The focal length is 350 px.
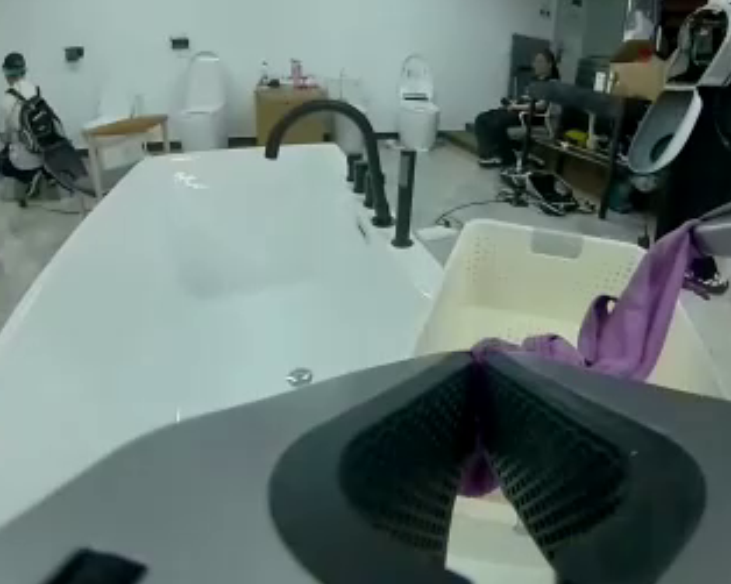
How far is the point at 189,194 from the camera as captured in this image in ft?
3.715

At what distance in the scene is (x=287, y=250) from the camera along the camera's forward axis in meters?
1.281

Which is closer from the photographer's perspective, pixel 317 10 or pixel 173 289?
pixel 173 289

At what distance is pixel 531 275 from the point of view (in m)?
0.461

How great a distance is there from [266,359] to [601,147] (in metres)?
2.869

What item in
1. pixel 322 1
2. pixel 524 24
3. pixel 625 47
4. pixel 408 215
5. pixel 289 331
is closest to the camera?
pixel 408 215

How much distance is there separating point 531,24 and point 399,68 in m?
2.060

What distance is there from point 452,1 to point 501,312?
14.338 ft

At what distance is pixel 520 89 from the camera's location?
146.38 inches

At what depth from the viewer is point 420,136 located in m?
3.676

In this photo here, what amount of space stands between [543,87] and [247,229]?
8.535 ft

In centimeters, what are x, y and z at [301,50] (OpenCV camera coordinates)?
(-84.5, -248.5, 328.6)

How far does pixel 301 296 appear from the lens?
4.195ft

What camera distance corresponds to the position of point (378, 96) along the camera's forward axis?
3756mm

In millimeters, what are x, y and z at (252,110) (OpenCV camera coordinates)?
(-1330, -1865, 3595)

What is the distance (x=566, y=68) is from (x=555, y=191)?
3133 mm

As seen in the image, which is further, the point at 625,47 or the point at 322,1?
the point at 322,1

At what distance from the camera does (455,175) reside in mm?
2947

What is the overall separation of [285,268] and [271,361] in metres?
0.361

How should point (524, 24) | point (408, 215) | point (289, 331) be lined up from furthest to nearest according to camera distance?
1. point (524, 24)
2. point (289, 331)
3. point (408, 215)

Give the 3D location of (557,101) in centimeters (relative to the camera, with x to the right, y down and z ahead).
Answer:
(148.8, -148.8, 221.5)

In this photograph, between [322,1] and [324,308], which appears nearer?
[324,308]

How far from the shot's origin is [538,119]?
2.775m
